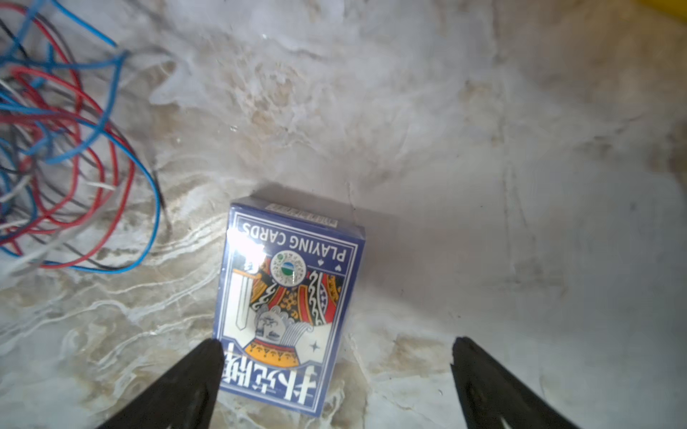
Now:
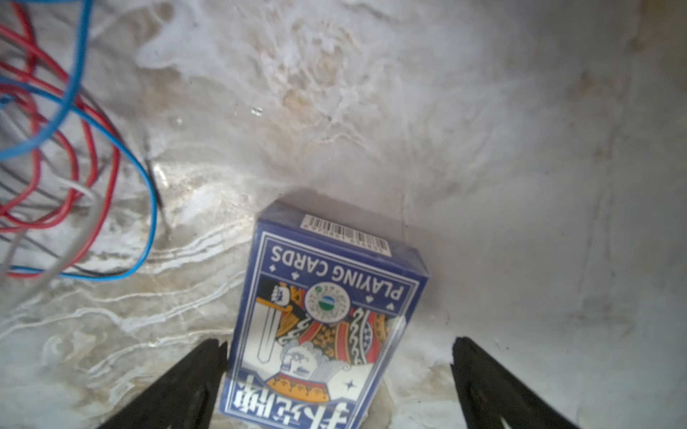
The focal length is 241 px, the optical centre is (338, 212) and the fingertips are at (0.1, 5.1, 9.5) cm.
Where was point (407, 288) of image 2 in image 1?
[349, 251]
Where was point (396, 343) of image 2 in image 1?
[347, 301]
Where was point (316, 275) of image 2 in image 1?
[277, 245]
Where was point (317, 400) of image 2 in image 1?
[288, 365]
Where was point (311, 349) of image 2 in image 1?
[279, 313]
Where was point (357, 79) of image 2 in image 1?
[304, 100]
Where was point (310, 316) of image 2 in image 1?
[275, 282]
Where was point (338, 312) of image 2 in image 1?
[297, 276]
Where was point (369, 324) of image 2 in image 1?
[323, 285]
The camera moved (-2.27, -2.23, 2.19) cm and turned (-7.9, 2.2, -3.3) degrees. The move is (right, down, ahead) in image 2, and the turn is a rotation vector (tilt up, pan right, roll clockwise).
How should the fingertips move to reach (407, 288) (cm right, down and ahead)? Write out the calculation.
Same point in image 1: (349, 251)
Lens distortion: small
With the camera's turn undone = (349, 251) rotated by (7.9, -2.2, 3.3) degrees = (338, 218)
Disparity in y = 218 - 288 = -70 px
Pixels from centre = 218 - 212 = 6 px
Depth = (focal length · move down - pixels from centre · move ahead) / disparity = (241 · (-2.23) - 6 · 2.19) / (-70) = (-537.43 - 13.14) / (-70) = -550.57 / (-70) = 7.9 cm
Right of the camera ≈ 2.3 cm
Down from the camera ≈ 2.3 cm
From the fingertips = (right, down, depth) - fingertips = (2.3, 2.3, 7.9) - (0.1, 5.1, 9.5) = (2.2, -2.8, -1.6) cm
Would the fingertips close on that exact spot? no
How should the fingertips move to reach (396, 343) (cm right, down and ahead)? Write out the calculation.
Same point in image 1: (347, 301)
Lens distortion: small
With the camera's turn undone = (347, 301) rotated by (7.9, -2.2, 3.3) degrees = (334, 265)
Disparity in y = 265 - 343 = -78 px
Pixels from centre = 265 - 212 = 53 px
Depth = (focal length · move down - pixels from centre · move ahead) / disparity = (241 · (-2.23) - 53 · 2.19) / (-78) = (-537.43 - 116.07) / (-78) = -653.5 / (-78) = 8.4 cm
Right of the camera ≈ 2.0 cm
Down from the camera ≈ 4.2 cm
From the fingertips = (right, down, depth) - fingertips = (2.0, 4.2, 8.4) - (0.1, 5.1, 9.5) = (1.9, -0.9, -1.1) cm
Would the fingertips close on that exact spot? maybe
